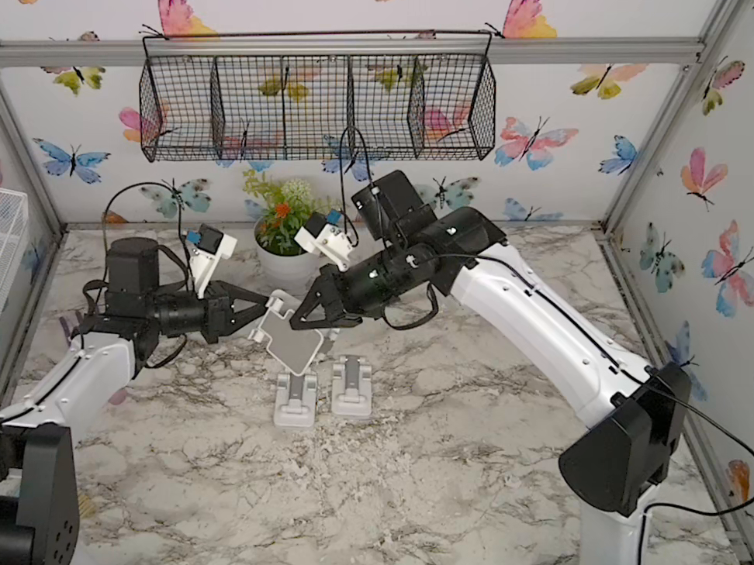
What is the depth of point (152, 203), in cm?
123.1
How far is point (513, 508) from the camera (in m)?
0.867
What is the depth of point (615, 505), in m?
0.514
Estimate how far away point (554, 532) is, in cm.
84.8
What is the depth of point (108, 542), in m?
0.839
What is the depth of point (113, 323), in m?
0.668
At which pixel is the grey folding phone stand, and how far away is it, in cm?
(352, 379), 98.0 cm
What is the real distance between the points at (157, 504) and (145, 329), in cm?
34.0
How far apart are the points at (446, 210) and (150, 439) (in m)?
0.756
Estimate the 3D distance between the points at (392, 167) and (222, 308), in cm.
57.2
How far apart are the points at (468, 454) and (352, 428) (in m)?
0.186
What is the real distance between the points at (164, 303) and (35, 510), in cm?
33.2
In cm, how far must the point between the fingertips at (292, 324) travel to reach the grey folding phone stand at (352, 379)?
27.0
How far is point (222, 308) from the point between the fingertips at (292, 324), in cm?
9.3
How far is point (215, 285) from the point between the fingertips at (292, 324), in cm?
12.0
